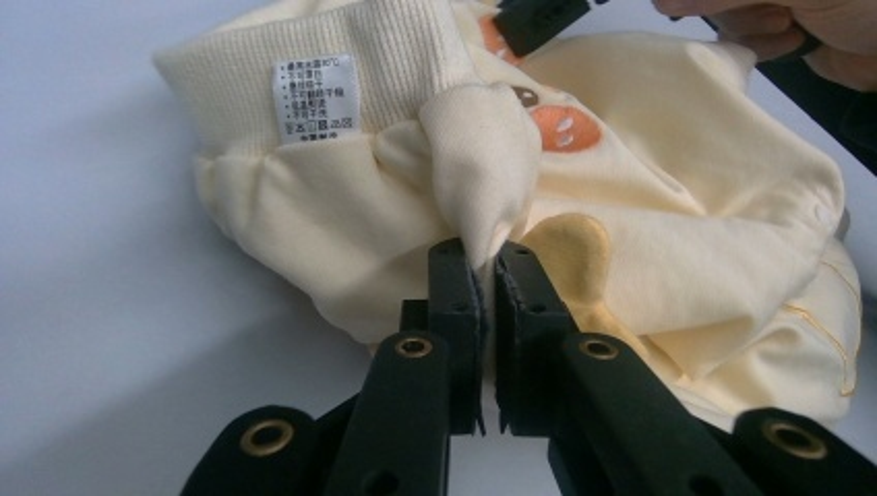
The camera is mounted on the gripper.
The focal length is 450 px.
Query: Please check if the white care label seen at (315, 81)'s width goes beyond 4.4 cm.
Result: no
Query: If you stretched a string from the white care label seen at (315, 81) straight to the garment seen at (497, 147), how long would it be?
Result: 4.8 cm
